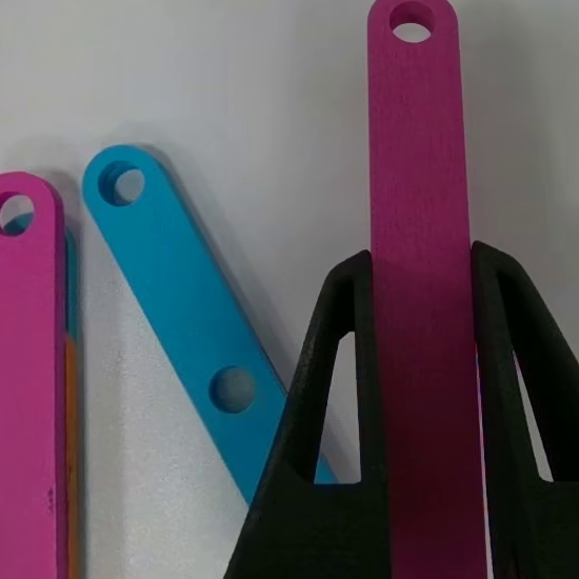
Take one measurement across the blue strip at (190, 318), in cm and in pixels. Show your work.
True size: about 1.8 cm
Endpoints: (157, 336), (233, 295)
Apparent size = sqrt((233 - 157)^2 + (336 - 295)^2) = 86 px
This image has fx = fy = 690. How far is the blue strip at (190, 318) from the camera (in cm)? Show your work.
Distance = focal length * true size / apparent size = 690 * 1.8 / 86 = 14.4 cm
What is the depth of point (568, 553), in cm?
7.6
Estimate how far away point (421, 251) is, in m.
0.126
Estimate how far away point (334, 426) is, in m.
0.148
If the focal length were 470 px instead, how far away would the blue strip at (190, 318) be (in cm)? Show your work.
Distance = focal length * true size / apparent size = 470 * 1.8 / 86 = 9.8 cm
